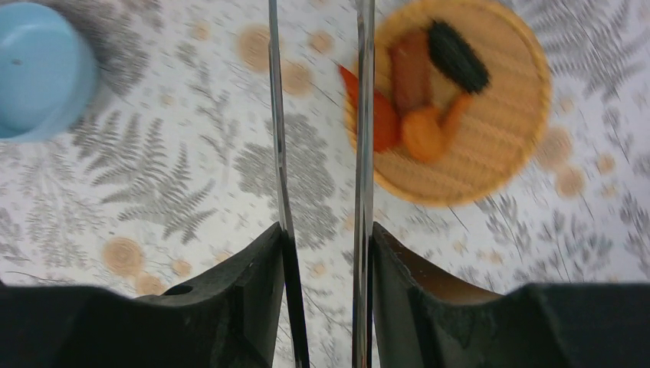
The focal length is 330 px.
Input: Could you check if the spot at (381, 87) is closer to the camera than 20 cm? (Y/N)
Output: N
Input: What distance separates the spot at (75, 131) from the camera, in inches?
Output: Approximately 11.7 in.
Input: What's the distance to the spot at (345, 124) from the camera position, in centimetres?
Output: 30.4 cm from the camera.
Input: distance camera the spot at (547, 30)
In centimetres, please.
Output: 29.5 cm.
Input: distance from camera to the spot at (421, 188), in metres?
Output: About 0.299 m.
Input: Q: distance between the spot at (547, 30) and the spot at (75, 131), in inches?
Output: It's about 17.2 in.
